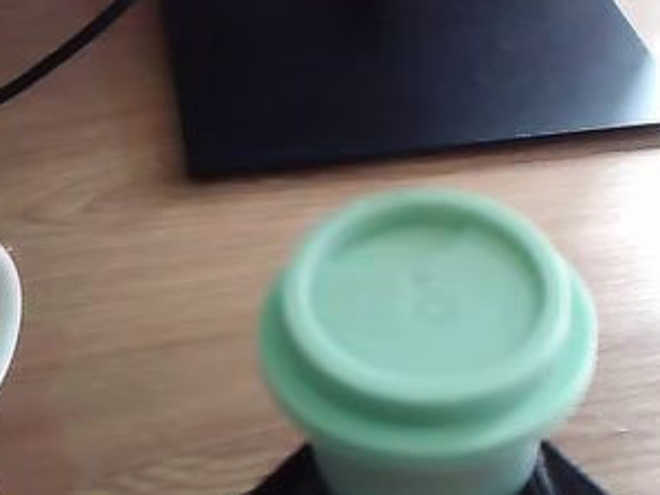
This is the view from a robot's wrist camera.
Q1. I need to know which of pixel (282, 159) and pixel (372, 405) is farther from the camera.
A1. pixel (282, 159)

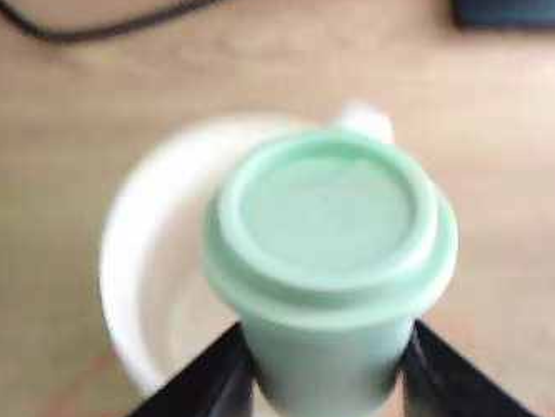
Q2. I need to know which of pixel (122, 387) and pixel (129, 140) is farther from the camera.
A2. pixel (129, 140)

